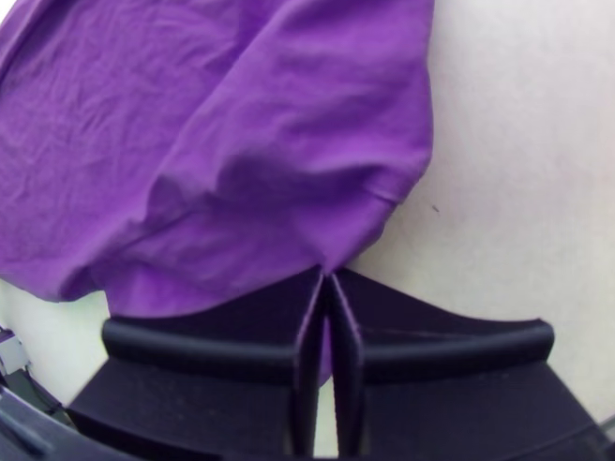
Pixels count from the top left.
### What's the distance between the surface at column 383, row 378 and the surface at column 448, row 44?
A: 124 millimeters
B: 61 millimeters
A

### What is the depth value of the surface at column 519, row 65?
A: 98 millimeters
B: 28 millimeters
C: 53 millimeters
A

### how far the surface at column 423, row 252 from the surface at column 398, row 225
I need it in mm.
16 millimeters

### Tell me how far it is between the surface at column 97, row 179 and the surface at column 519, row 65.
A: 241 millimeters
B: 407 millimeters
C: 687 millimeters
A

